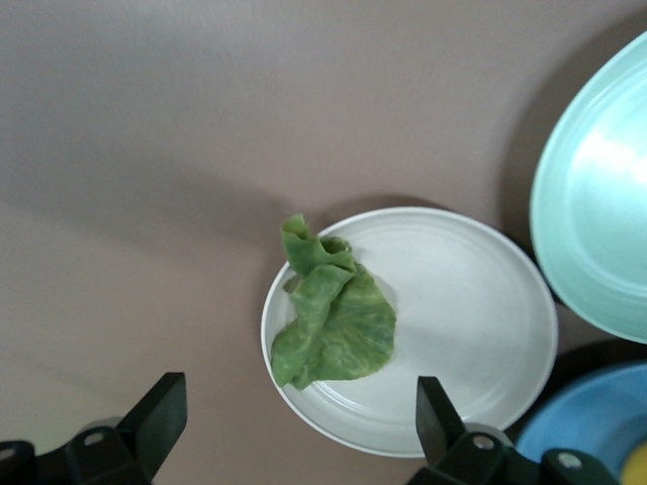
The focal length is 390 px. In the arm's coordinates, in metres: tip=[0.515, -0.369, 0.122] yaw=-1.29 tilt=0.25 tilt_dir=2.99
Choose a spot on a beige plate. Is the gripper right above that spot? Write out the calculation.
Beige plate: pixel (464, 323)
Spot straight below the gripper: (326, 297)
Error right in the picture ~ 0.096 m
Error up in the picture ~ -0.030 m
Picture right, in the arm's axes = (cos(yaw), sin(yaw)) = (cos(-1.29), sin(-1.29)) = (0.277, -0.961)
Picture up, in the arm's axes = (-sin(yaw), cos(yaw)) = (0.961, 0.277)
Move = error right * picture right + error up * picture up = 0.096 * (0.277, -0.961) + (-0.030) * (0.961, 0.277) = (-0.002, -0.101) m
New position = tip + move = (0.515, -0.369) + (-0.002, -0.101) = (0.513, -0.470) m
Distance to move = sqrt((-0.002)**2 + (-0.101)**2) = 0.101 m
Lined up (within 0.02 m)? 0.101 >= 0.02, so no
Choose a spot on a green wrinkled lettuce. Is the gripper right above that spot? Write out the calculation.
Green wrinkled lettuce: pixel (334, 318)
Spot straight below the gripper: (326, 297)
Error right in the picture ~ 0.003 m
Error up in the picture ~ -0.027 m
Picture right, in the arm's axes = (cos(yaw), sin(yaw)) = (cos(-1.29), sin(-1.29)) = (0.277, -0.961)
Picture up, in the arm's axes = (-sin(yaw), cos(yaw)) = (0.961, 0.277)
Move = error right * picture right + error up * picture up = 0.003 * (0.277, -0.961) + (-0.027) * (0.961, 0.277) = (-0.025, -0.010) m
New position = tip + move = (0.515, -0.369) + (-0.025, -0.010) = (0.490, -0.379) m
Distance to move = sqrt((-0.025)**2 + (-0.010)**2) = 0.027 m
Lined up (within 0.02 m)? 0.027 >= 0.02, so no
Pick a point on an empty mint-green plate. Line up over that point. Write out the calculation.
Empty mint-green plate: pixel (608, 202)
Spot straight below the gripper: (326, 297)
Error right in the picture ~ 0.171 m
Error up in the picture ~ 0.059 m
Picture right, in the arm's axes = (cos(yaw), sin(yaw)) = (cos(-1.29), sin(-1.29)) = (0.277, -0.961)
Picture up, in the arm's axes = (-sin(yaw), cos(yaw)) = (0.961, 0.277)
Move = error right * picture right + error up * picture up = 0.171 * (0.277, -0.961) + 0.059 * (0.961, 0.277) = (0.104, -0.148) m
New position = tip + move = (0.515, -0.369) + (0.104, -0.148) = (0.619, -0.517) m
Distance to move = sqrt(0.104**2 + (-0.148)**2) = 0.181 m
Lined up before the move (within 0.02 m)? 0.181 >= 0.02, so no
